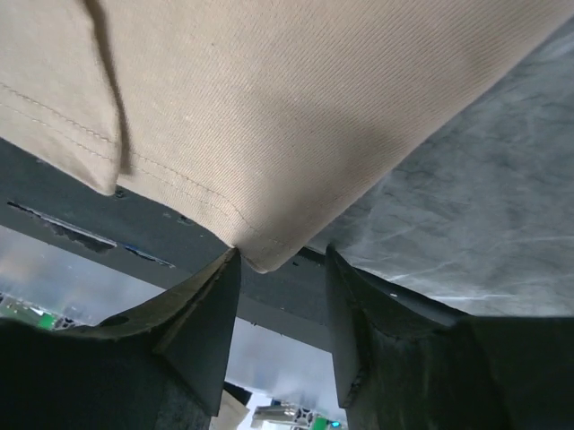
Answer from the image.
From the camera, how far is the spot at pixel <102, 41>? 9.0 centimeters
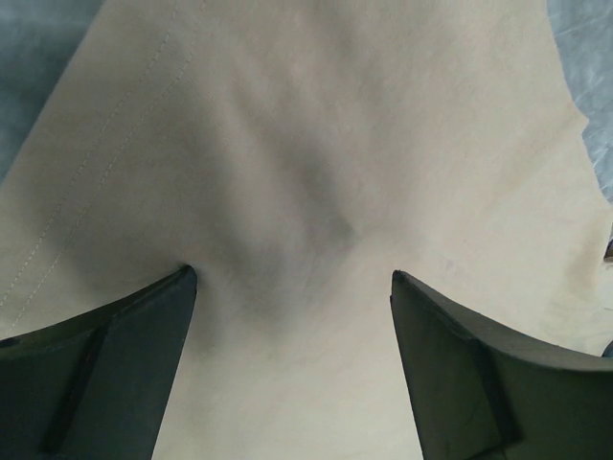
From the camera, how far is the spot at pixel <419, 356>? 11.2 centimeters
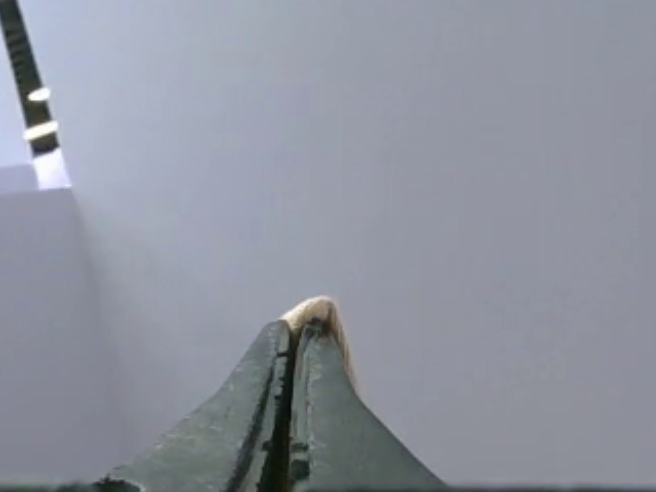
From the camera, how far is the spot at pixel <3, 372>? 100.0 centimeters
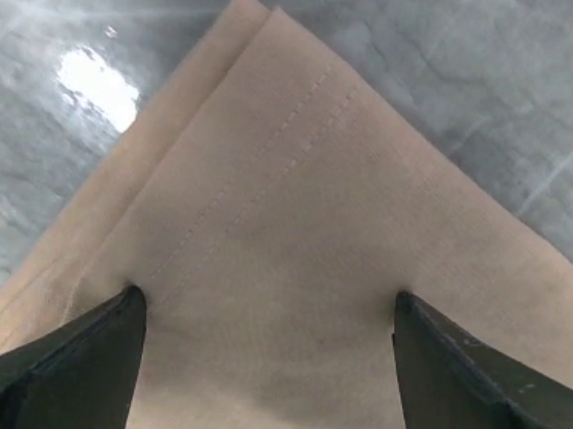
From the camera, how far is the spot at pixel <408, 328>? 13.0 centimeters
